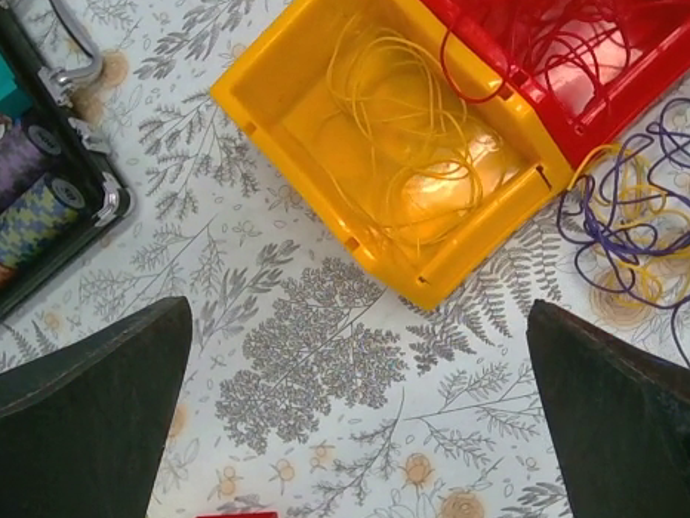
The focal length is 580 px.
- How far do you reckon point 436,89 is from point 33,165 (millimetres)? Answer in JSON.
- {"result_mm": 283}
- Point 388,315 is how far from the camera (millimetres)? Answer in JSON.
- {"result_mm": 391}
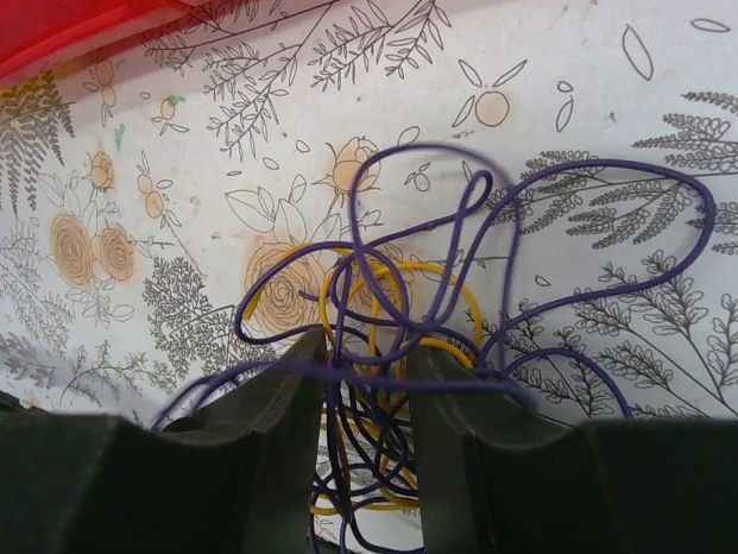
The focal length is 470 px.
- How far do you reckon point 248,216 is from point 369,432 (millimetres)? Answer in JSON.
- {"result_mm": 91}
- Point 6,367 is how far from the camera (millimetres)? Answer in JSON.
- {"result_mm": 327}
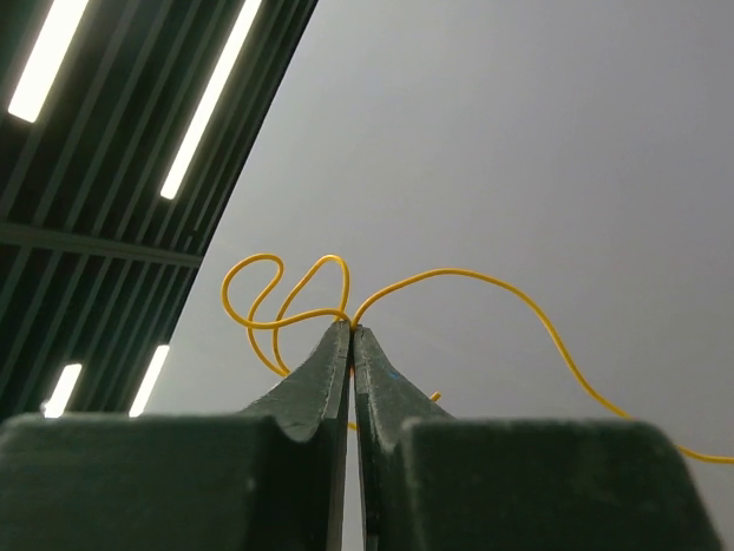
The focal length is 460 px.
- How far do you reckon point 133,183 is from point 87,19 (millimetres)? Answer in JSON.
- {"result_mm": 757}
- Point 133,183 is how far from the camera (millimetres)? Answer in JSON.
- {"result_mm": 2370}
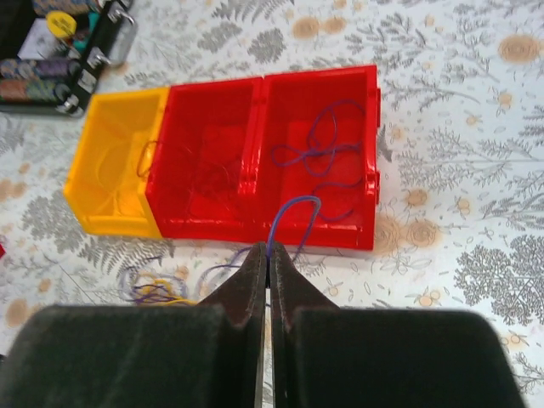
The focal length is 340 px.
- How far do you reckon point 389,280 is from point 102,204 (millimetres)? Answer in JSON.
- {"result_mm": 370}
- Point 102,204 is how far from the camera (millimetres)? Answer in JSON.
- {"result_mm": 443}
